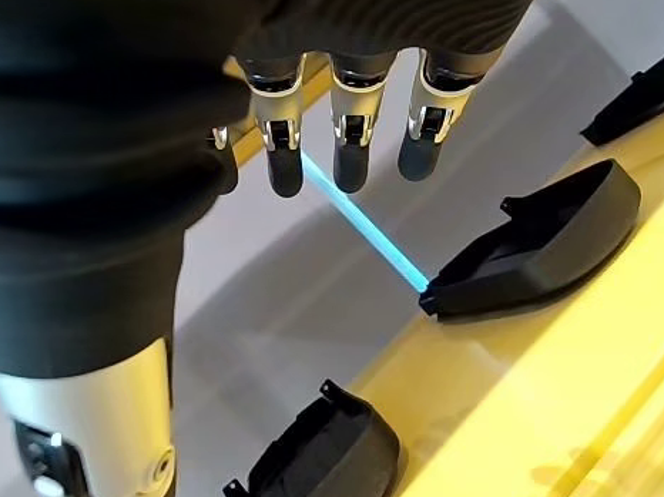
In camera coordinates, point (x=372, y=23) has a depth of 3.3 inches.
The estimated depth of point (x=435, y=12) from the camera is 3.3 inches.
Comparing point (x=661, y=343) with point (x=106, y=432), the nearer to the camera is point (x=106, y=432).
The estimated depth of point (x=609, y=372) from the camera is 7.5 inches.
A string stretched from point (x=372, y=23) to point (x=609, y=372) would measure 7.0 inches.
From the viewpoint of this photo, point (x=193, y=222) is 2.4 inches away.
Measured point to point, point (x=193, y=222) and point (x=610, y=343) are 8.3 inches apart.
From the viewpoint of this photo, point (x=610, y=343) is 8.1 inches away.
